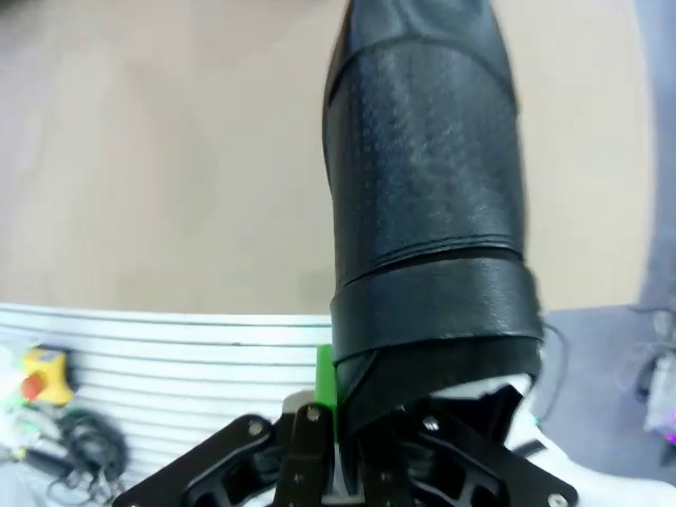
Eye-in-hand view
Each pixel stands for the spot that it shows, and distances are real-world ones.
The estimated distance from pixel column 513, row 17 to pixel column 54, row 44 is 49 cm.
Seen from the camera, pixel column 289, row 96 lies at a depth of 32 cm.
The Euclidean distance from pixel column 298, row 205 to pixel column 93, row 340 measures 41 cm.
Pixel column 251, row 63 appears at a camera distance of 31 cm.
